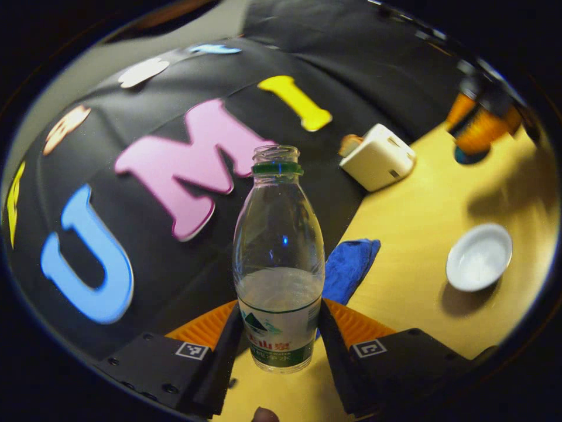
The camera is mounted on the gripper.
Input: What depth would a depth sensor at the camera report for point (330, 309)? Reply in plain English.
Output: Depth: 4.3 in.
Input: Has point (425, 208) got more than 20 in of space between it and the camera? Reply YES or NO.
Output: NO
Input: Estimate depth: point (303, 337). Reply in plain English.
Output: Its depth is about 3.9 in.
Input: Please determine how far apart point (221, 167) and point (425, 208) are. Reply in plain English.
Output: Just about 17.6 in.
Input: Which is at a greater distance from the camera, point (221, 167) or point (316, 286)? Reply in plain English.
Output: Point (221, 167) is deeper.
Input: Estimate the camera's range to point (304, 225). Reply in plain English.
Output: Somewhere near 3.8 in.
Input: how far away is point (177, 333) from point (304, 225)
Reply in plain English.
Output: Approximately 4.0 in.
